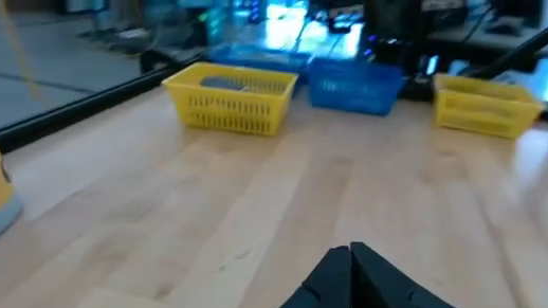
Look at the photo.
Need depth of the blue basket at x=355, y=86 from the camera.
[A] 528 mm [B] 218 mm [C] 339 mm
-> [A]
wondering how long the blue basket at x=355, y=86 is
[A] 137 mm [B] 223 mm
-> [A]
